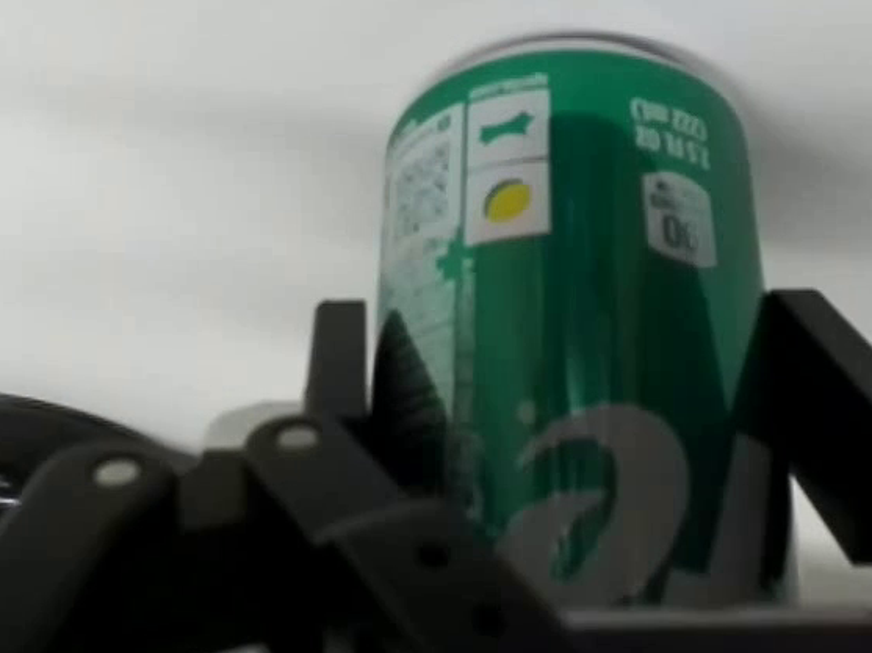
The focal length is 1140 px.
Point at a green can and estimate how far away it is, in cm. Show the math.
Location: (573, 281)
Edges: (377, 345), (756, 309)
Apparent size = √((756 - 377)² + (345 - 309)²) = 381 px
Actual size ≈ 5.1 cm
Depth = focal length × actual size / apparent size = 1140 × 5.1 / 381 = 15.3 cm
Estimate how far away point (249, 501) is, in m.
0.12
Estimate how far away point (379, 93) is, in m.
0.19
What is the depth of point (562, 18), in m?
0.17
